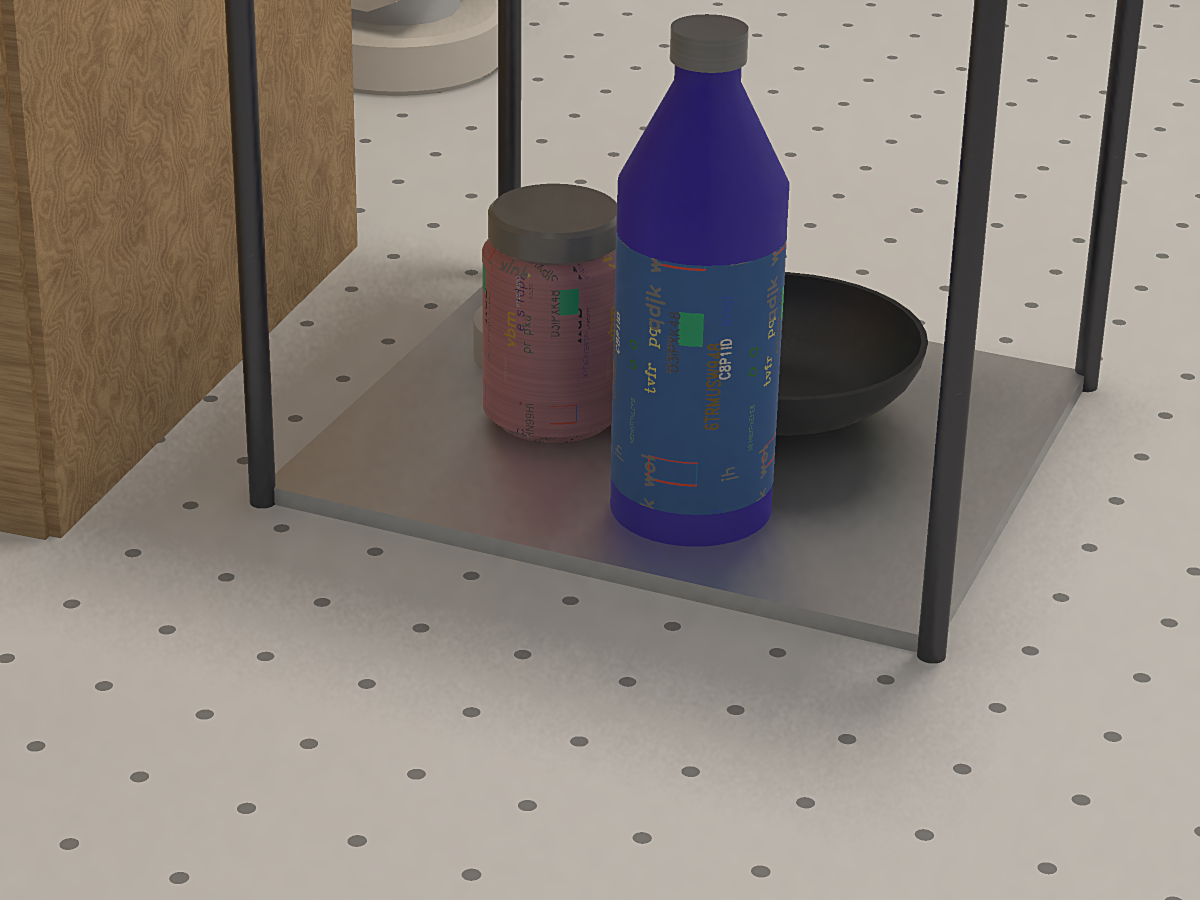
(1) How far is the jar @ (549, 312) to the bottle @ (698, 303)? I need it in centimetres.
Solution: 11.0
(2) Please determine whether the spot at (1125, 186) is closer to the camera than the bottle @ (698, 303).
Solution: No.
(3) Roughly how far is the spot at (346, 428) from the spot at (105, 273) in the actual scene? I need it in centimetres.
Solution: 13.5
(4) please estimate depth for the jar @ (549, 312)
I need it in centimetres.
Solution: 113.7
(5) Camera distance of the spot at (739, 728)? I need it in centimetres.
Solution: 99.5
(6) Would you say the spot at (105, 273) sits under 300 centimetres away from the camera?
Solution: Yes.
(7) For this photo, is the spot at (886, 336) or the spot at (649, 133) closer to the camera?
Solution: spot at (649, 133)
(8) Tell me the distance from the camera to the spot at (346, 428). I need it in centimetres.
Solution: 118.2
